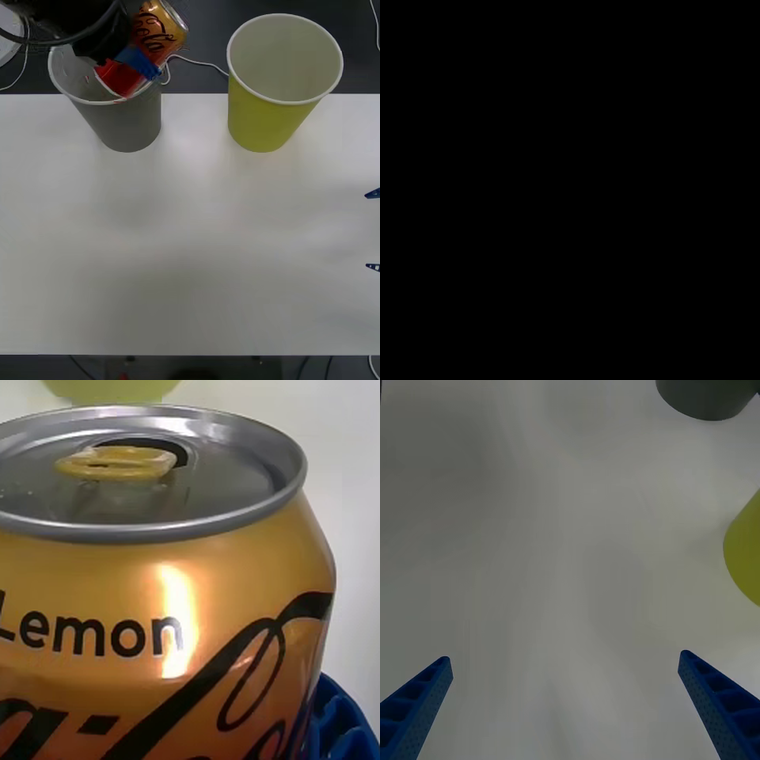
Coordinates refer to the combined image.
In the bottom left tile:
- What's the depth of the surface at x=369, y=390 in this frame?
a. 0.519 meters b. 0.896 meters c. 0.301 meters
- a.
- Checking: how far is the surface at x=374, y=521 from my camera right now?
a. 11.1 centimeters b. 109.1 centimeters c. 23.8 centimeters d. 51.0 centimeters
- d.
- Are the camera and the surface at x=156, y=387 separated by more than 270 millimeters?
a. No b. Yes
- b.
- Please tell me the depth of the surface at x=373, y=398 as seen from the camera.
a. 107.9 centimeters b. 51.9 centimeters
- b.
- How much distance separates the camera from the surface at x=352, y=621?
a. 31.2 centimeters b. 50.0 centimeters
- b.
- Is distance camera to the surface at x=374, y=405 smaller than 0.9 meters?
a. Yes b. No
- a.
